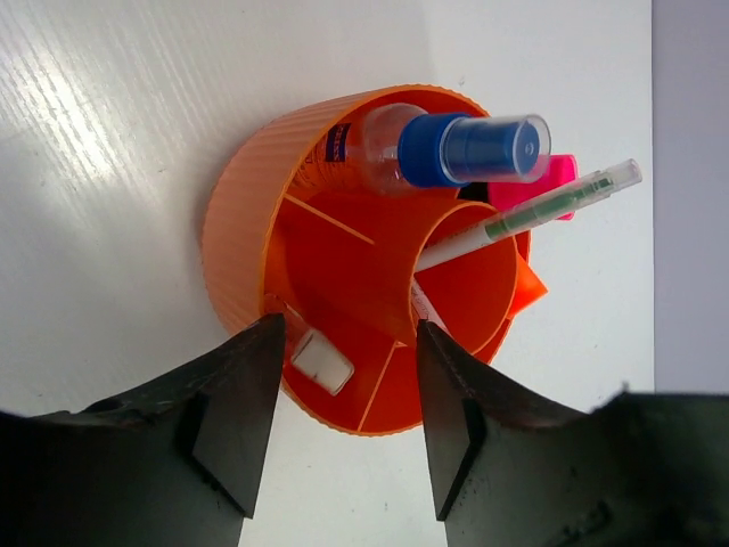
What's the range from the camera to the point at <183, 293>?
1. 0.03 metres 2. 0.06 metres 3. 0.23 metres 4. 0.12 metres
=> 3. 0.23 metres
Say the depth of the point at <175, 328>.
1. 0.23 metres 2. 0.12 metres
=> 1. 0.23 metres
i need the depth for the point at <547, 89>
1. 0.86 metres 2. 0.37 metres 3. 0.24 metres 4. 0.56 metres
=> 2. 0.37 metres
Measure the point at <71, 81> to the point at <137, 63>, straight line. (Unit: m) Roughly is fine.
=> 0.03 metres.
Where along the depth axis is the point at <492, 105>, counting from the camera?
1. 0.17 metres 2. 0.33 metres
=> 2. 0.33 metres
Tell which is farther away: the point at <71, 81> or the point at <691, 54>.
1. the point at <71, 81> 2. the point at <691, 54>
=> 2. the point at <691, 54>
